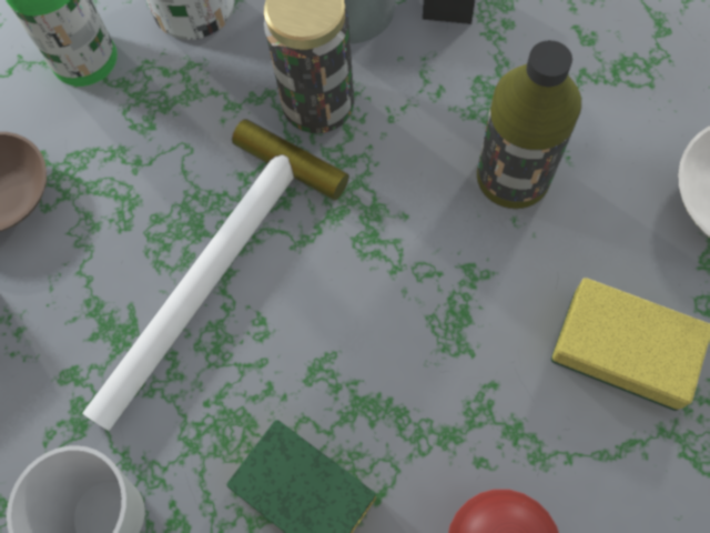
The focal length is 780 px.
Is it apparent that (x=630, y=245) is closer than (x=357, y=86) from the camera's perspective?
Yes

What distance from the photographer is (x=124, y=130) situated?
2.413ft

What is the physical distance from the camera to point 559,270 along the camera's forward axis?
667mm

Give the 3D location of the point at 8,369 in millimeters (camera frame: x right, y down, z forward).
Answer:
(-291, 86, 654)

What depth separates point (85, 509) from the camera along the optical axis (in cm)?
60.6

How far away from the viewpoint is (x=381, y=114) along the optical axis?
28.77 inches

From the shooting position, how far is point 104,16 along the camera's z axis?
0.786 m

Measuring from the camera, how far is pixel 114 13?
0.786 metres

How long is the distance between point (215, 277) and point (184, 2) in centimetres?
26.0

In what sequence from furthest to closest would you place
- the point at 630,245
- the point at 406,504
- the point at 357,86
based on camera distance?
the point at 357,86, the point at 630,245, the point at 406,504

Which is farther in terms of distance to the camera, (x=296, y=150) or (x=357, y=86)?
(x=357, y=86)

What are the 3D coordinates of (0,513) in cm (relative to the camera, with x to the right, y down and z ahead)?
(-27.8, 19.3, 61.1)

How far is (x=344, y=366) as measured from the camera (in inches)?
25.33

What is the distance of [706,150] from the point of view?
68.7cm

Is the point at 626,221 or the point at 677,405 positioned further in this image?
the point at 626,221

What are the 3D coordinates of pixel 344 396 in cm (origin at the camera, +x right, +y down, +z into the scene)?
(-0.9, 10.6, 63.4)

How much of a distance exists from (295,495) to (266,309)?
0.161 m

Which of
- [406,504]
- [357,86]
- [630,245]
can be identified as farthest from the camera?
[357,86]

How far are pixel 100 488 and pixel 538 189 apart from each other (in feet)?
1.414

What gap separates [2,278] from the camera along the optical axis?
68.5cm

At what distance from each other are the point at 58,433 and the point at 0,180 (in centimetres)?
24.5

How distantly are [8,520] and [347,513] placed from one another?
234 millimetres

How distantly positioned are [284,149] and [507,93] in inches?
8.28
